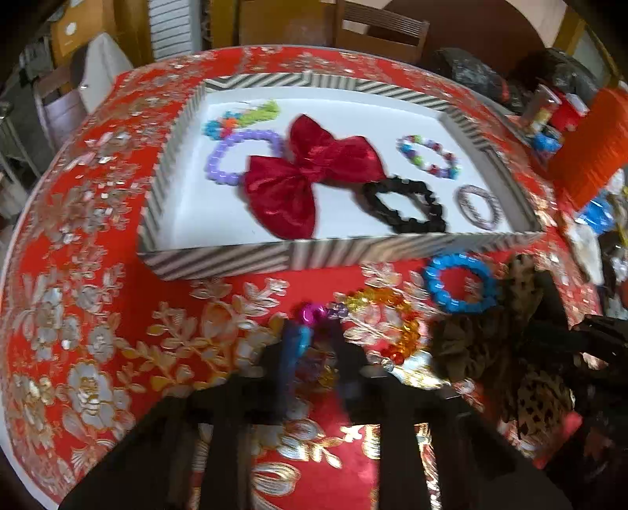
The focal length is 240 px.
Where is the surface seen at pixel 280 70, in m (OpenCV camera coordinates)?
(-0.055, -0.315, 0.296)

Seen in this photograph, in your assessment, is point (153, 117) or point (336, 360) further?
point (153, 117)

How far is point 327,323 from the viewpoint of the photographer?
0.387 ft

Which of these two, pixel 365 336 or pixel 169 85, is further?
pixel 169 85

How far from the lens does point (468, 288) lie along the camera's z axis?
15.7 cm

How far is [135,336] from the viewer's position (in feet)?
0.369

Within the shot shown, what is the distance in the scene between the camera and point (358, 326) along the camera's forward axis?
0.135m

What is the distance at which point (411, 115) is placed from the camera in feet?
0.853

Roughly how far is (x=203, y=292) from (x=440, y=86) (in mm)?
613

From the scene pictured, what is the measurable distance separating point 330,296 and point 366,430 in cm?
8.2

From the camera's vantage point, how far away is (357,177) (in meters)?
0.161

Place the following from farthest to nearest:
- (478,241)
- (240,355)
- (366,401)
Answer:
(478,241) > (240,355) > (366,401)

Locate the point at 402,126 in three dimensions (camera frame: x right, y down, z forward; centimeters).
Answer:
(10.5, -16.4, 24.1)

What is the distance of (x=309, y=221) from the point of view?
14.8 cm

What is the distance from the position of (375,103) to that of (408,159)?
0.365 ft

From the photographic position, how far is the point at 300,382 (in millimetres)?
117

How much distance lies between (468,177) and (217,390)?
29.1 centimetres
